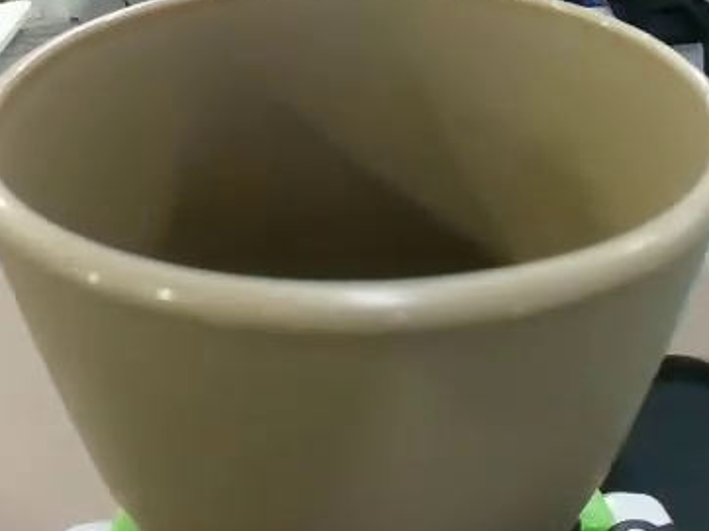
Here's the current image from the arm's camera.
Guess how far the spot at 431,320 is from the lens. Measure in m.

0.046

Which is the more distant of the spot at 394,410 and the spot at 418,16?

spot at 418,16

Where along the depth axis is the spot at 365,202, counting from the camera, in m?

0.123

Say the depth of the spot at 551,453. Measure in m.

0.062

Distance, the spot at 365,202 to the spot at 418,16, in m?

0.034

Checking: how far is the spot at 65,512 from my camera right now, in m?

0.391

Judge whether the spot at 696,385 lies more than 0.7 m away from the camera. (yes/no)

no

